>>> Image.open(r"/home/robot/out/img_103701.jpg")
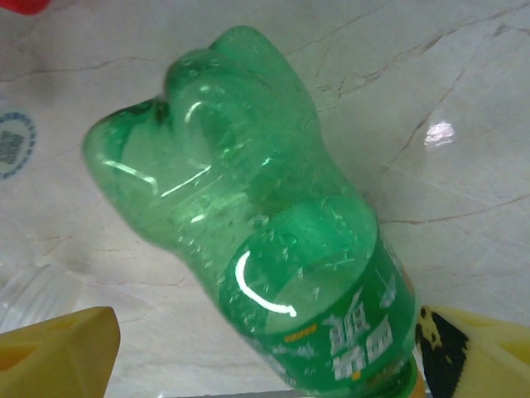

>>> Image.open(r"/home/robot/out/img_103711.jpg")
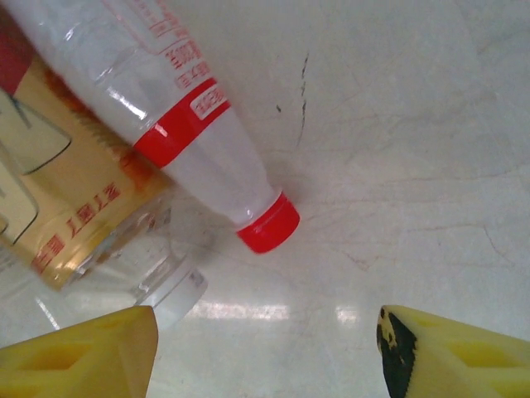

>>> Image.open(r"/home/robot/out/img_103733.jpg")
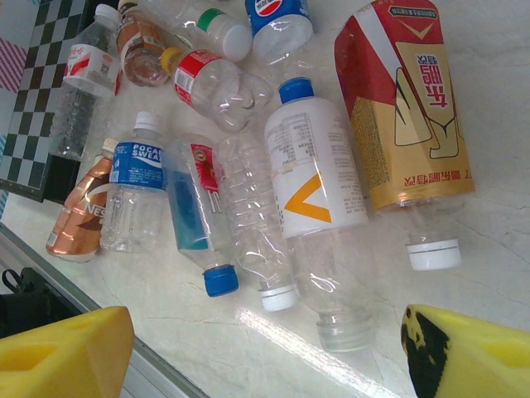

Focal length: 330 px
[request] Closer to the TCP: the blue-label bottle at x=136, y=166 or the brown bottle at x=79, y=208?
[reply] the blue-label bottle
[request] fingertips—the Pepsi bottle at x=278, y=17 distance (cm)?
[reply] 27.2 cm
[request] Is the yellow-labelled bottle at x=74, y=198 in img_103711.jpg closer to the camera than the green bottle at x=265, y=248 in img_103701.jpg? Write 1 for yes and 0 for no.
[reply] 0
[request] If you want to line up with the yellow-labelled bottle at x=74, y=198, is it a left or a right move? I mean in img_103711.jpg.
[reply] left
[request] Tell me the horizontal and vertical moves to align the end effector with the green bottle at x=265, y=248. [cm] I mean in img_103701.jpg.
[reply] left: 0.0 cm, up: 2.5 cm
